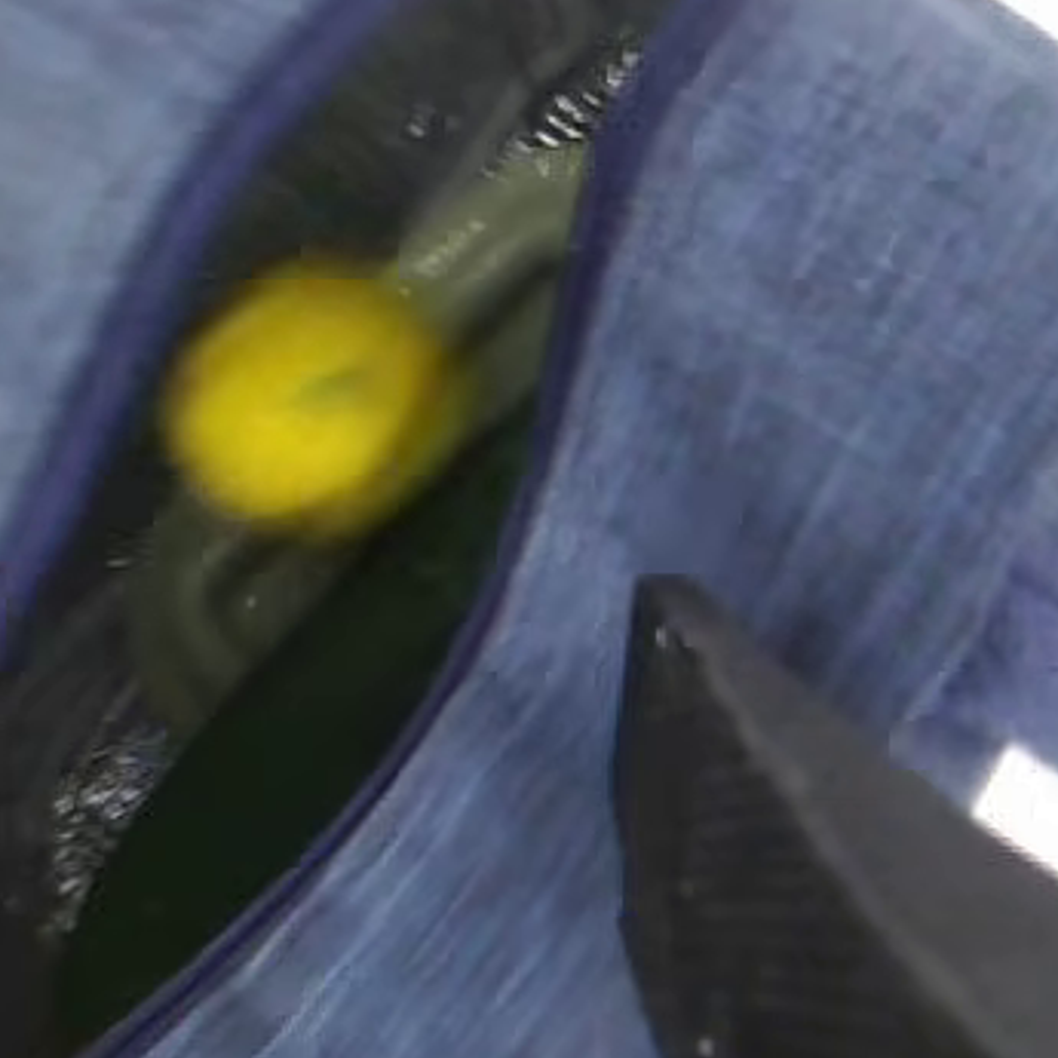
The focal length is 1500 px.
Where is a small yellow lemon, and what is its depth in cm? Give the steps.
Pixel: (302, 394)
Edge pixels: (215, 505), (412, 308)
Size in pixels = sqrt((412 - 215)^2 + (505 - 308)^2) = 279 px
Actual size ≈ 2.9 cm
Depth = focal length * actual size / size in pixels = 1500 * 2.9 / 279 = 15.6 cm
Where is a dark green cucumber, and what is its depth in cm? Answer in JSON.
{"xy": [498, 243], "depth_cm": 15.6}
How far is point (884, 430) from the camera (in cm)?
12.7
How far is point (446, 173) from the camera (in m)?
0.16
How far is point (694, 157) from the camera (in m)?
0.13
